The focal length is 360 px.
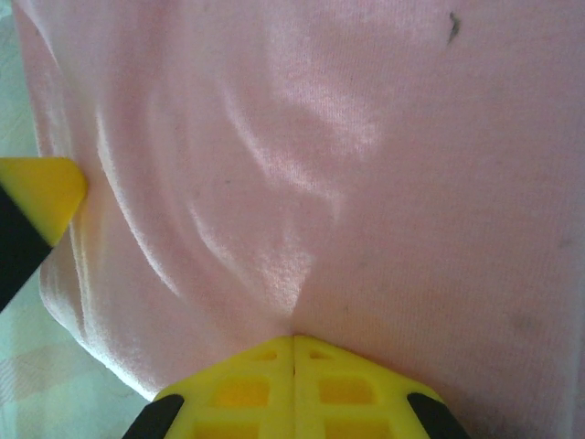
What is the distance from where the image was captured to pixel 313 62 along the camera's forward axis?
7.9 cm

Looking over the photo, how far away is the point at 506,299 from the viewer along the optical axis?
0.063m

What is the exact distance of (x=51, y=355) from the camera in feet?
0.921

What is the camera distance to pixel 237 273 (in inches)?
4.03

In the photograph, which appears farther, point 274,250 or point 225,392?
point 274,250

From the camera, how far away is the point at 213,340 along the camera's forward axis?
0.369 ft

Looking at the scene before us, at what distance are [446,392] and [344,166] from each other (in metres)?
0.050

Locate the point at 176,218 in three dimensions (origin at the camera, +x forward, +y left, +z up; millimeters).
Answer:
(119, 37, 1)

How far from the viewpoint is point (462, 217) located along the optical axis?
66 millimetres

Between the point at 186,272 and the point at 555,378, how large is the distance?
97 mm

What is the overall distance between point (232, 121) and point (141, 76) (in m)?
0.052

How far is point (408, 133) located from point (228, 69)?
5.5 cm

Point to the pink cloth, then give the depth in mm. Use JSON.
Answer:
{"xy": [346, 165], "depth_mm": 78}

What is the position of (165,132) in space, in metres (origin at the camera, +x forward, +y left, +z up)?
(0.120, 0.041, 0.030)

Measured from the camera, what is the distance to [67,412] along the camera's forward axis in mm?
269

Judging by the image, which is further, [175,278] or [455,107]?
[175,278]

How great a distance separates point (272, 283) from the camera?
94mm

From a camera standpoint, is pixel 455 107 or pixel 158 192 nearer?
pixel 455 107
